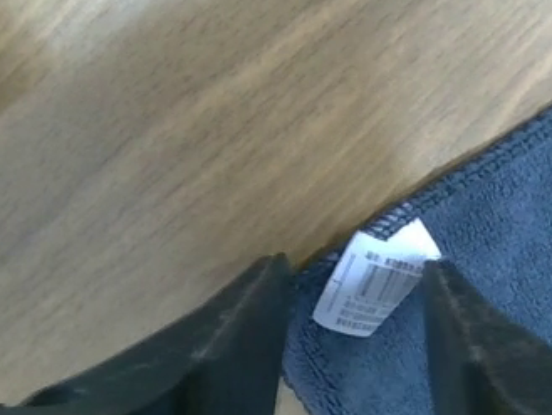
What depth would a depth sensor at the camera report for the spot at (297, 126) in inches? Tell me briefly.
Depth: 6 inches.
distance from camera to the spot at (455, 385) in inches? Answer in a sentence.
The depth is 3 inches.
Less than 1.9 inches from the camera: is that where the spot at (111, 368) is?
No
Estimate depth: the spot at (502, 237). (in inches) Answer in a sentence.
The camera is 6 inches from the spot at (502, 237).
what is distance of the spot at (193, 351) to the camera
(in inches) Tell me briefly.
Estimated at 4 inches.
